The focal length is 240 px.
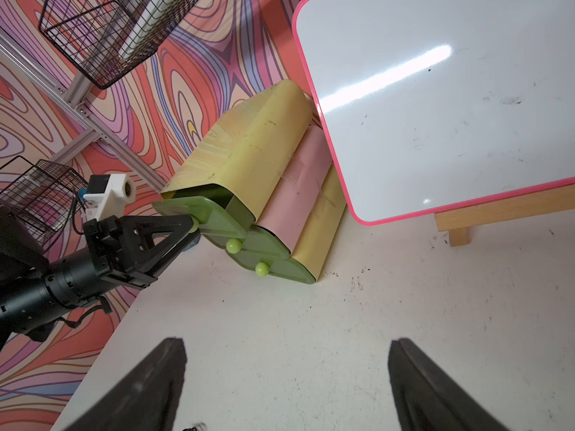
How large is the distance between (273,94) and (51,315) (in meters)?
0.36

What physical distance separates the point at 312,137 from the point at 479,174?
216 millimetres

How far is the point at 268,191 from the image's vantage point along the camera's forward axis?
30.4cm

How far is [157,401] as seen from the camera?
0.257ft

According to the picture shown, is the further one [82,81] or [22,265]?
[82,81]

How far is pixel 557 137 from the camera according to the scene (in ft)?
0.75

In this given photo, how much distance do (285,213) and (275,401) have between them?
0.754 ft

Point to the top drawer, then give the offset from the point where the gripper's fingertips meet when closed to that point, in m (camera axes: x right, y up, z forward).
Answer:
(215,218), offset (-0.090, 0.047, 0.203)

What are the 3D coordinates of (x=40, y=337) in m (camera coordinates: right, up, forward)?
(-0.293, -0.135, 0.289)

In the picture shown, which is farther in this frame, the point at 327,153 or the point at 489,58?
the point at 327,153

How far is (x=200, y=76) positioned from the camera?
53.3 cm

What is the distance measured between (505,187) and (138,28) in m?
0.46

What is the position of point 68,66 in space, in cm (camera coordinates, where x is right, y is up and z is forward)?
(-56.1, 35.6, 62.5)

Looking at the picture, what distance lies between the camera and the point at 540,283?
240mm

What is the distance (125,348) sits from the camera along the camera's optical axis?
1.958 feet

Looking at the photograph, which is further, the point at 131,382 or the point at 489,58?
the point at 489,58

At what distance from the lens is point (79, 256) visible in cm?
28.1

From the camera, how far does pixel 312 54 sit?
0.30 m
